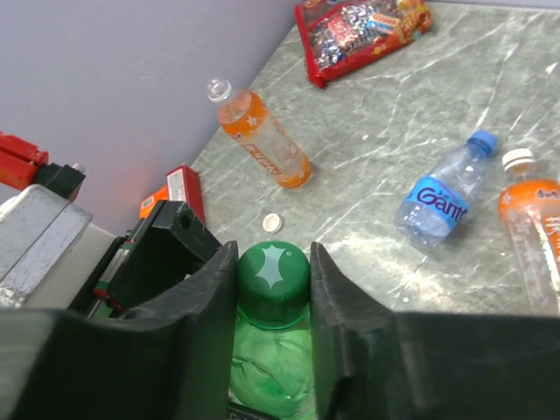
The side of the image the blue label must move toward to reach the loose white cap near x=273, y=223 is the left.
toward the blue label, the camera-relative depth direction for the loose white cap near x=273, y=223: closer
To reach the orange bottle, the blue label would have to move horizontally in the image, toward the left.
Vertical direction in the photo, the orange bottle to the loose white cap near x=273, y=223: down.
